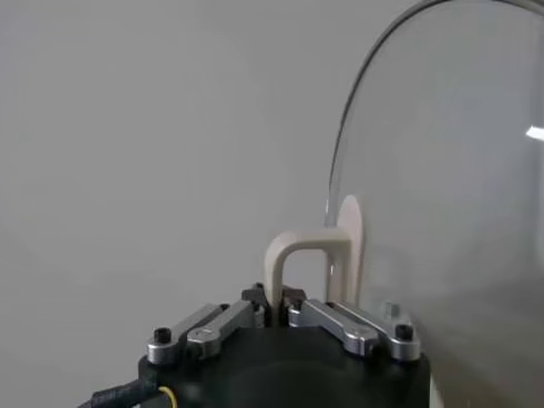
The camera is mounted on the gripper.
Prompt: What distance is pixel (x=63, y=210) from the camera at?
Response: roughly 26.3 inches

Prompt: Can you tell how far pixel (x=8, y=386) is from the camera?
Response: roughly 31.7 inches

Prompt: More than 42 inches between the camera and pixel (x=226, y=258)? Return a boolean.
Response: false

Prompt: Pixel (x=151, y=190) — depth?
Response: roughly 24.7 inches

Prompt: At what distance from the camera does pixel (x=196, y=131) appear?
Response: roughly 23.1 inches

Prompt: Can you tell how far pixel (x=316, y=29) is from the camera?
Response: roughly 20.5 inches

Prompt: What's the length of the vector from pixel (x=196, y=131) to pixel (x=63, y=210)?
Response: roughly 12.3 inches

